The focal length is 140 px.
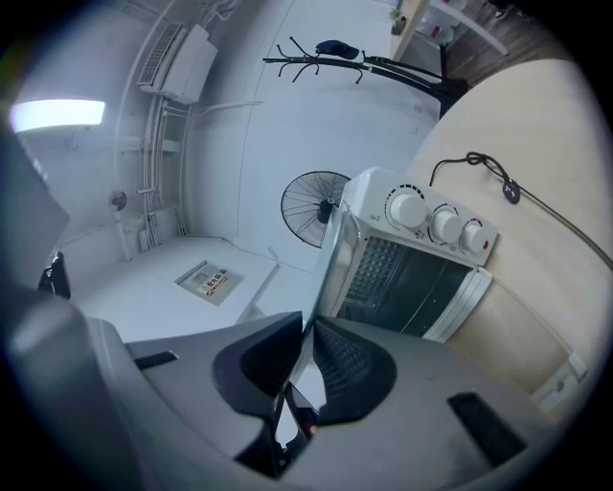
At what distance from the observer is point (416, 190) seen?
14.0 centimetres

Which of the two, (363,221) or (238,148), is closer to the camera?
(363,221)

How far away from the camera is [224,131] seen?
4.347 ft

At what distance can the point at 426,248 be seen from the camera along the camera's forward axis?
0.163m

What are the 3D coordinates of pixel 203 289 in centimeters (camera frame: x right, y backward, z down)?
(-95.2, -113.5, 44.5)

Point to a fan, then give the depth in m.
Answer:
[308, 207], 1.151 m

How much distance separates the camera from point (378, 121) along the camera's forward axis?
1.091m

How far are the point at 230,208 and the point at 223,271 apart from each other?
0.788 metres

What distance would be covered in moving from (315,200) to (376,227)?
1011 millimetres

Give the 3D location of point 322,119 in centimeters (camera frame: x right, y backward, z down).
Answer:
(15.0, -116.9, -118.6)

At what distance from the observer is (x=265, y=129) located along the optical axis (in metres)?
1.280

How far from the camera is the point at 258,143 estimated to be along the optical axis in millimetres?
1345

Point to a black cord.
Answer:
(512, 193)

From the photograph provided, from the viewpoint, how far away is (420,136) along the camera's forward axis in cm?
106.7

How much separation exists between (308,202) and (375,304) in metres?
0.890

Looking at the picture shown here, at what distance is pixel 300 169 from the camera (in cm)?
138.2

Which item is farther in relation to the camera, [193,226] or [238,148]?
[193,226]

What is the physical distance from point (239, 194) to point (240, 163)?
355 mm

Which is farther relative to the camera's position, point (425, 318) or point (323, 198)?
point (323, 198)
